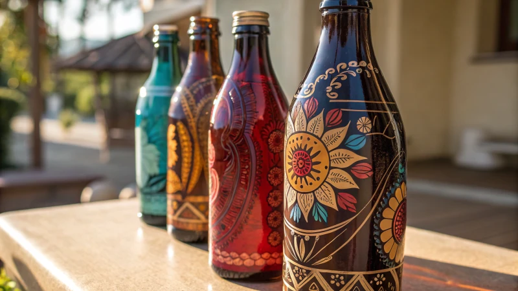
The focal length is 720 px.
### Before the grasp: does the glass bottle @ 247,158 fit within a 13 cm grip aperture? Reply YES or NO.
YES

### Tell me which is bigger: the gold bottle cap @ 250,18 or the blue glass bottle @ 156,126.
The blue glass bottle

### longest dimension the glass bottle @ 247,158
24.1 cm

### I'm trying to figure out if the glass bottle @ 247,158 or the blue glass bottle @ 156,126 is closer to the camera. Which?
The glass bottle

### The gold bottle cap @ 250,18 from the blue glass bottle @ 156,126, distance?
22.3 cm

